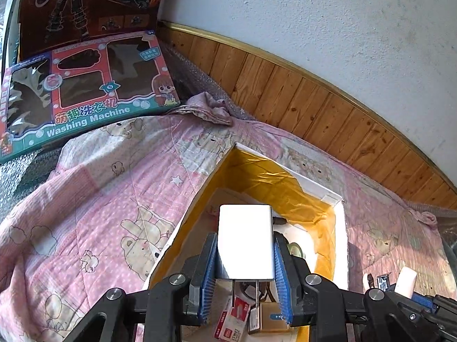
At what distance from the camera does the white plug adapter appear? Use inches.
=> 4 in
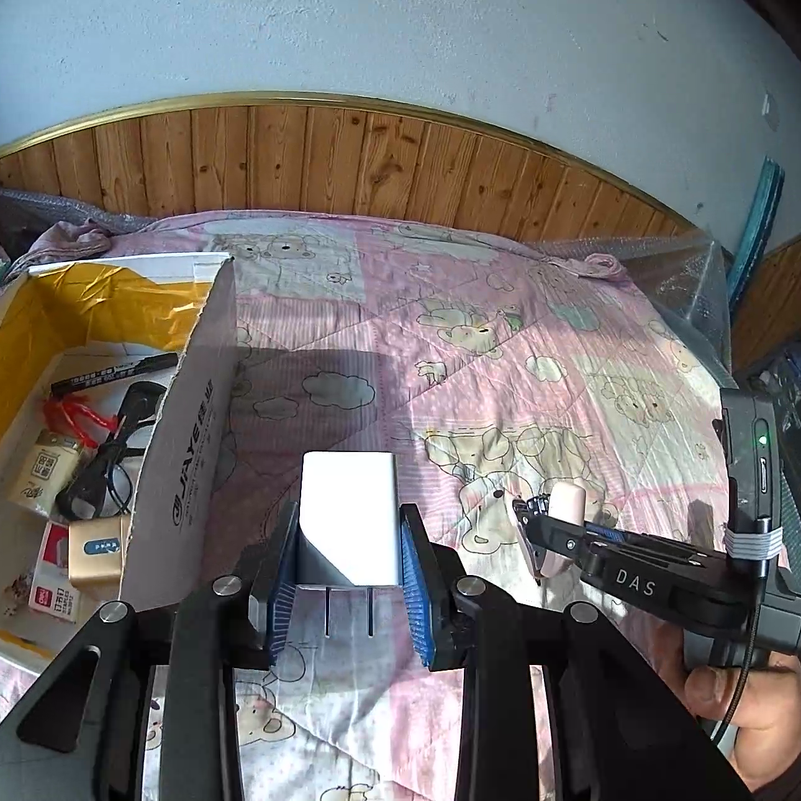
At what distance from the camera does the white charger appear? Use inches.
=> 4 in
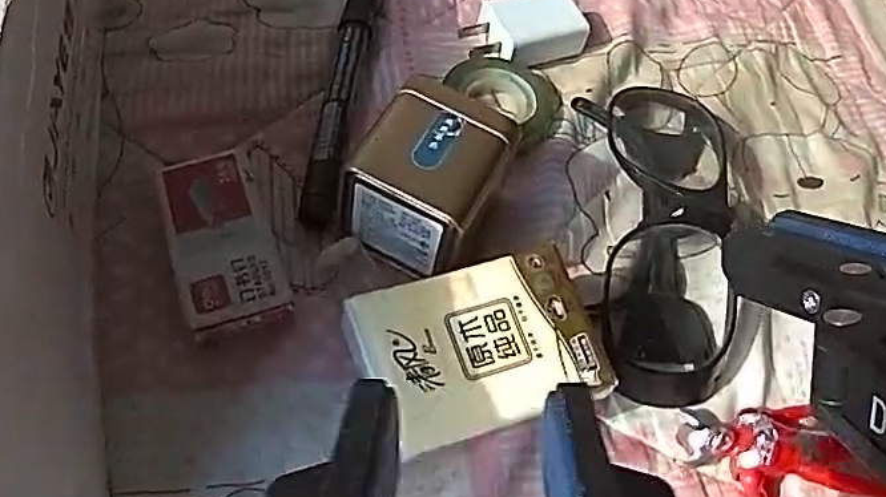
At what distance from the camera does the tissue pack appear? Use inches.
=> 10 in
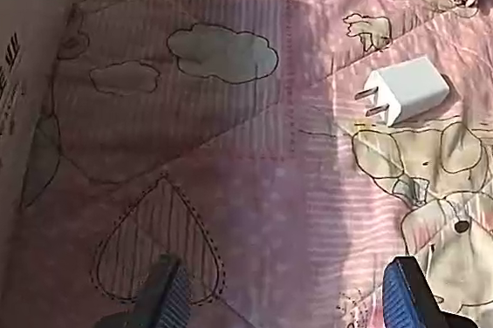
At what distance from the camera does the white plug-in charger appear? Use inches.
=> 12 in
